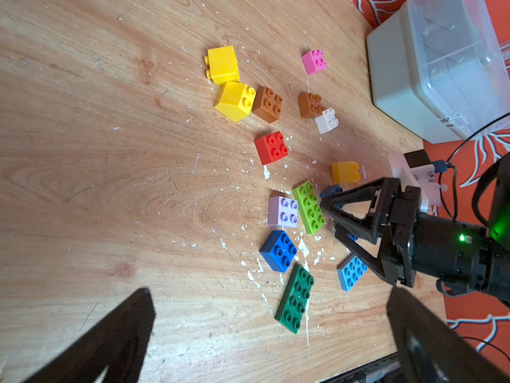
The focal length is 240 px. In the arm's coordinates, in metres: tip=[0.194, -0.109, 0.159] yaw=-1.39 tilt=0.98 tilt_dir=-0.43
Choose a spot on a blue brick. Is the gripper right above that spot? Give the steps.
Blue brick: pixel (277, 251)
Spot straight below the gripper: (156, 265)
Gap right in the image ≈ 0.125 m
Gap up in the image ≈ 0.007 m
Image right, in the arm's axes = (cos(yaw), sin(yaw)) = (cos(-1.39), sin(-1.39)) = (0.180, -0.984)
Image up, in the arm's axes = (-sin(yaw), cos(yaw)) = (0.984, 0.180)
Move = gap right * image right + gap up * image up = 0.125 * (0.180, -0.984) + 0.007 * (0.984, 0.180) = (0.029, -0.122) m
New position = tip + move = (0.194, -0.109) + (0.029, -0.122) = (0.223, -0.231) m
Distance to move = sqrt(0.029^2 + (-0.122)^2) = 0.125 m
Lined up (within 0.02 m)? 0.125 >= 0.02, so no
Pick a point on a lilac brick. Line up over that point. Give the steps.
Lilac brick: pixel (282, 214)
Spot straight below the gripper: (156, 265)
Gap right in the image ≈ 0.136 m
Gap up in the image ≈ 0.046 m
Image right, in the arm's axes = (cos(yaw), sin(yaw)) = (cos(-1.39), sin(-1.39)) = (0.180, -0.984)
Image up, in the arm's axes = (-sin(yaw), cos(yaw)) = (0.984, 0.180)
Move = gap right * image right + gap up * image up = 0.136 * (0.180, -0.984) + 0.046 * (0.984, 0.180) = (0.070, -0.126) m
New position = tip + move = (0.194, -0.109) + (0.070, -0.126) = (0.264, -0.235) m
Distance to move = sqrt(0.070^2 + (-0.126)^2) = 0.144 m
Already lined up (within 0.02 m)? 0.144 >= 0.02, so no
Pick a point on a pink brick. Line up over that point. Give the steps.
Pink brick: pixel (312, 59)
Spot straight below the gripper: (156, 265)
Gap right in the image ≈ 0.204 m
Gap up in the image ≈ 0.285 m
Image right, in the arm's axes = (cos(yaw), sin(yaw)) = (cos(-1.39), sin(-1.39)) = (0.180, -0.984)
Image up, in the arm's axes = (-sin(yaw), cos(yaw)) = (0.984, 0.180)
Move = gap right * image right + gap up * image up = 0.204 * (0.180, -0.984) + 0.285 * (0.984, 0.180) = (0.317, -0.149) m
New position = tip + move = (0.194, -0.109) + (0.317, -0.149) = (0.511, -0.258) m
Distance to move = sqrt(0.317^2 + (-0.149)^2) = 0.350 m
Already lined up (within 0.02 m)? 0.350 >= 0.02, so no
